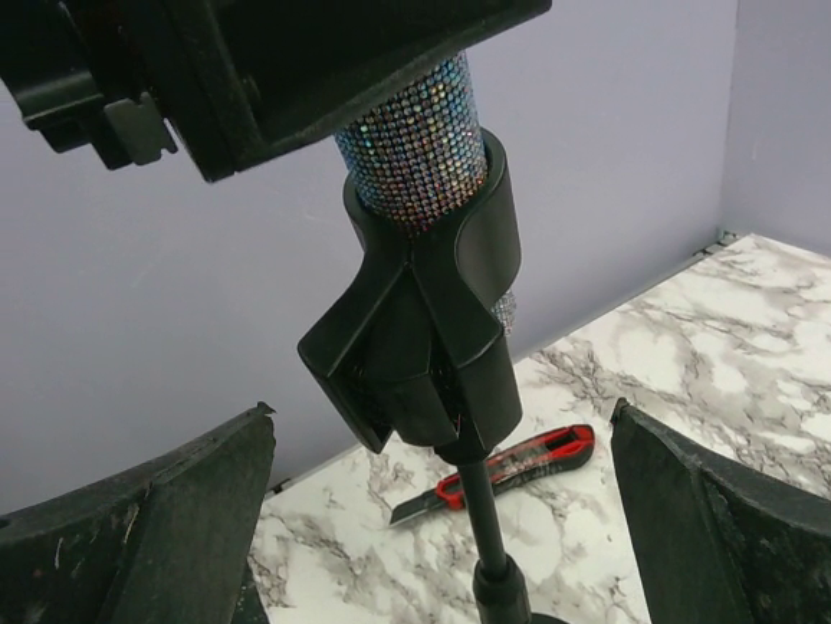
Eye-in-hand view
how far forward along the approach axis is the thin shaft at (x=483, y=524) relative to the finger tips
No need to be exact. Looks like 11mm.
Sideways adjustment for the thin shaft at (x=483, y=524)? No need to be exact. About 14mm to the right, I think.
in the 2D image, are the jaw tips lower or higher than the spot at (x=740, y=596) The jaw tips are higher in the 2D image.
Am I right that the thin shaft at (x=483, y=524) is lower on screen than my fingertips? Yes.
